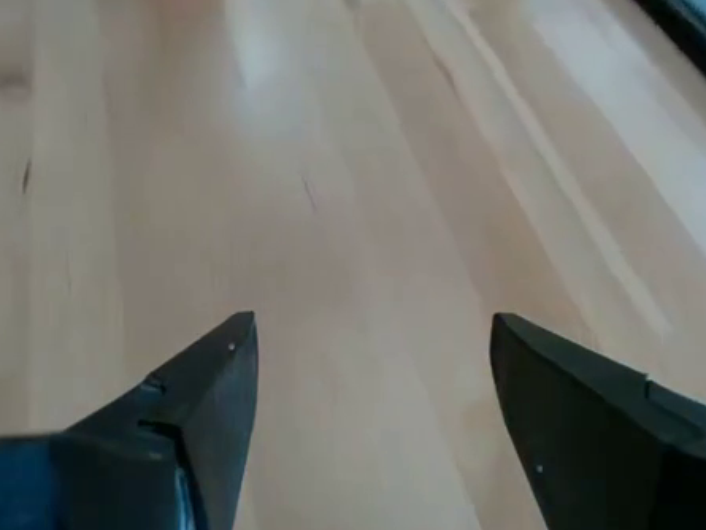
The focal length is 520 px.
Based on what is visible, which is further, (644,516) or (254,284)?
(254,284)

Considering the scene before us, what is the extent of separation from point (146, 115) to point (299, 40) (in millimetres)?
129

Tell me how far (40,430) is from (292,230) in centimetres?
16.0

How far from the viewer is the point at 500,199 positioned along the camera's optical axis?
0.321 metres

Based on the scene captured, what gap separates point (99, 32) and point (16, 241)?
0.187m

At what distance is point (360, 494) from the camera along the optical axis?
0.230 meters

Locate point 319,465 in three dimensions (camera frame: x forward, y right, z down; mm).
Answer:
(235, -15, 91)

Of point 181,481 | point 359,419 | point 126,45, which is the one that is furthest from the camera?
point 126,45

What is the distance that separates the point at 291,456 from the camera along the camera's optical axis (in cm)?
23.5

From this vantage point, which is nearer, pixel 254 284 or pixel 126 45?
pixel 254 284

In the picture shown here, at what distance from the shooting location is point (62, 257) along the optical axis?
0.275m

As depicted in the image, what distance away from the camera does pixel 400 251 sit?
0.296 meters

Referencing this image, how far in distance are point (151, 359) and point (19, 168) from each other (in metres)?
0.157

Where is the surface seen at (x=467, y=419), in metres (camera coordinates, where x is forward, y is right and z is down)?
(0.251, 0.054, 0.074)

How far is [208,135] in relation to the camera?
0.328 metres

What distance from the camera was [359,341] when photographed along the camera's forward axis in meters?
0.266

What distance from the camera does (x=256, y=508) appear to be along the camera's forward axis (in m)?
0.223

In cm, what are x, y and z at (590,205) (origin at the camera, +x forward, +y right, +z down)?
(32.5, 14.7, -3.7)

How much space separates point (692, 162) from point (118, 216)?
0.368 meters

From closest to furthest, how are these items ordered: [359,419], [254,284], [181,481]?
1. [181,481]
2. [359,419]
3. [254,284]

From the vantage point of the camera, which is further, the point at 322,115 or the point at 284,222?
the point at 322,115

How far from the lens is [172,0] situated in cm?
39.7

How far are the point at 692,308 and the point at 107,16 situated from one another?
1.448 ft
